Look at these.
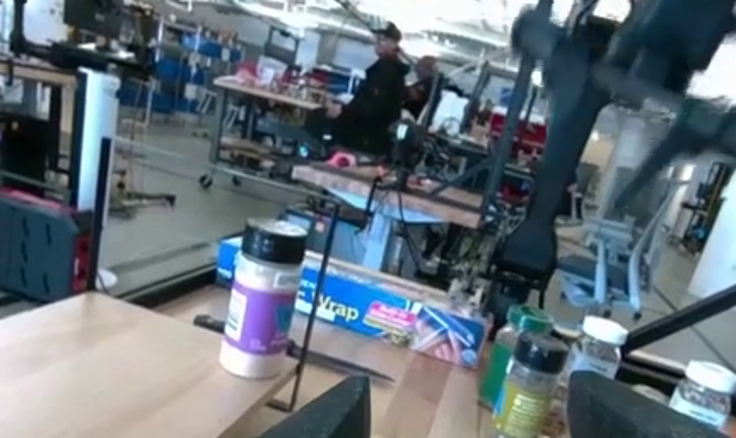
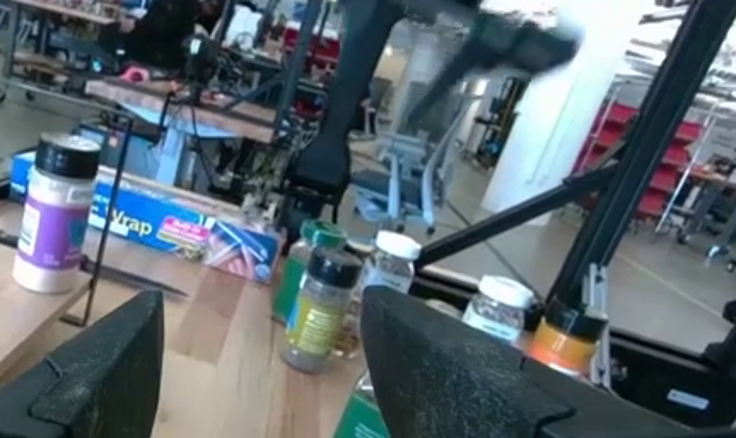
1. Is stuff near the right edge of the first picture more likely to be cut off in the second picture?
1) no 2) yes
1) no
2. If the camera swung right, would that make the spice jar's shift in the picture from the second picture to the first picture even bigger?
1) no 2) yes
1) no
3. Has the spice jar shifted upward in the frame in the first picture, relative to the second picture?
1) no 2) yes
1) no
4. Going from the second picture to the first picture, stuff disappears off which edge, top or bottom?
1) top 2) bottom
2) bottom
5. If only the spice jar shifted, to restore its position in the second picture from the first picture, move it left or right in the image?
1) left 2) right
1) left
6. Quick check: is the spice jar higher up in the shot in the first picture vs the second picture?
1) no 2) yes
1) no
